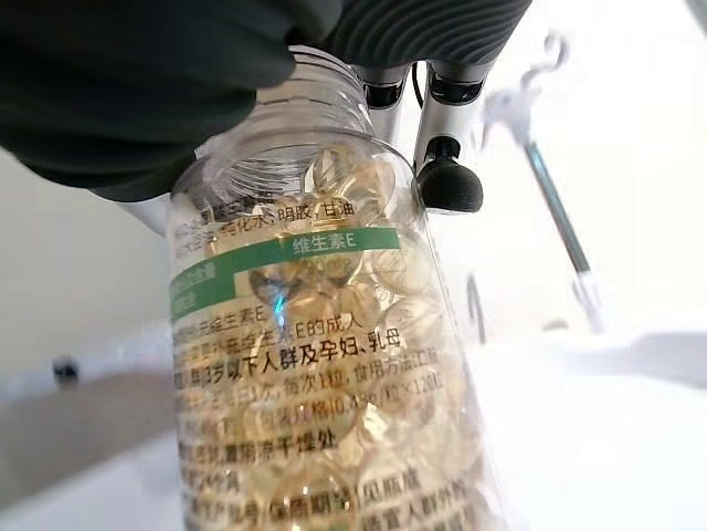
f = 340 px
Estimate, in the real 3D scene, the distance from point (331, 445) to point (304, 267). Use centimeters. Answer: 3.3 centimeters
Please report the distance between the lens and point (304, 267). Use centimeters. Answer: 6.7 centimeters
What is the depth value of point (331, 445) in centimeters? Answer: 6.1 centimeters
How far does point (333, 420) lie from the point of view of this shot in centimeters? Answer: 6.2 centimeters
